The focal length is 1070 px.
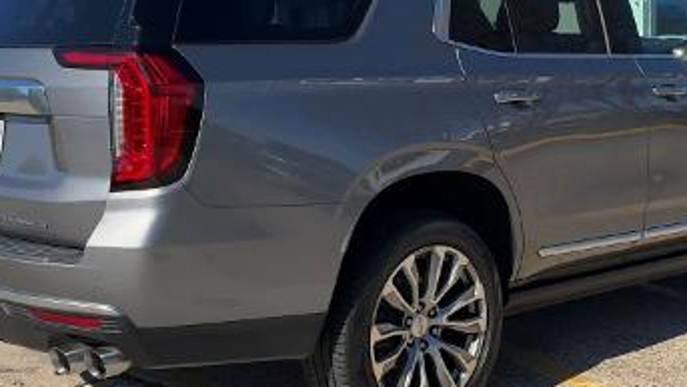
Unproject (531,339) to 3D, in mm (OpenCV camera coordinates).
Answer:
(920, 713, 5213)

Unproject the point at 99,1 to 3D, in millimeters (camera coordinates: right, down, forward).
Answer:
(-794, -626, 3493)

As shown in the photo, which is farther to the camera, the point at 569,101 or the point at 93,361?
the point at 569,101

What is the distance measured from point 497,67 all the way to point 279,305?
4.37 ft

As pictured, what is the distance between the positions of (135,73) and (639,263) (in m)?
2.62

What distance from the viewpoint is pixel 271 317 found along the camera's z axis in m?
3.47

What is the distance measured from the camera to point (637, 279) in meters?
4.80

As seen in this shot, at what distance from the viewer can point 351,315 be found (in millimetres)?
3666

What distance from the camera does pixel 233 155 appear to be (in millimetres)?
3324

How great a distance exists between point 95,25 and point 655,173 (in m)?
2.58

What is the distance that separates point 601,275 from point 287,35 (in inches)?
75.4

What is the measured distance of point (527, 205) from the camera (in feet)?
13.8

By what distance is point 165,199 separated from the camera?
3.24 meters

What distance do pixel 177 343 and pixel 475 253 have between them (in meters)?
1.24

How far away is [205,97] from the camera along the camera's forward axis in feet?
10.8

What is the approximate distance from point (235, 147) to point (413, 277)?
917mm

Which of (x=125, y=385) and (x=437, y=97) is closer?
(x=437, y=97)

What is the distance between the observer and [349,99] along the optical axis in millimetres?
3594

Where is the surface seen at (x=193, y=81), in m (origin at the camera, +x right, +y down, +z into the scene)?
(-0.46, -0.34, 3.28)

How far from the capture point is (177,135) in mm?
3255
